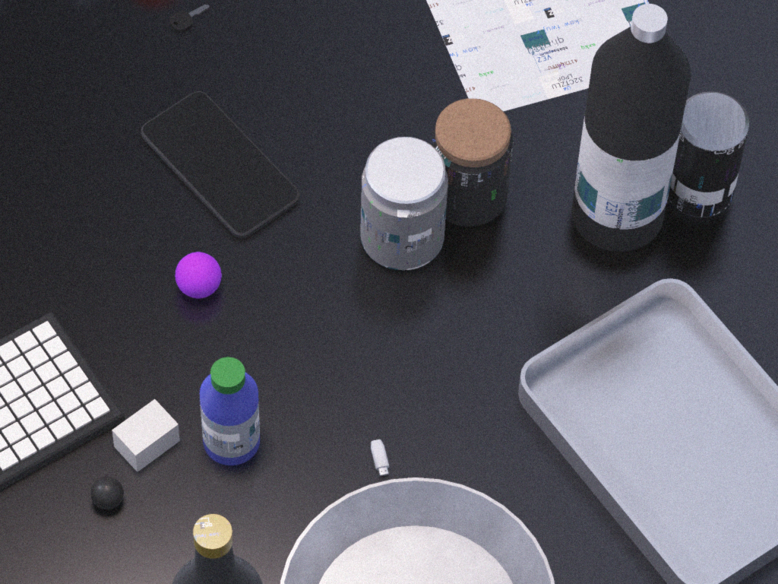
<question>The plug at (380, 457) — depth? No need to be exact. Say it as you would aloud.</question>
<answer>two hundred sixty centimetres</answer>
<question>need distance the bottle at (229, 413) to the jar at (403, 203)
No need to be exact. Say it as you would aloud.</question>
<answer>twenty-six centimetres</answer>
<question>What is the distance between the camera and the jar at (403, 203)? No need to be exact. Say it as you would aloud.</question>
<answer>two hundred sixty-one centimetres</answer>
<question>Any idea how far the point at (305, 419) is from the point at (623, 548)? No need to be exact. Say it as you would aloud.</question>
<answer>thirty-one centimetres</answer>
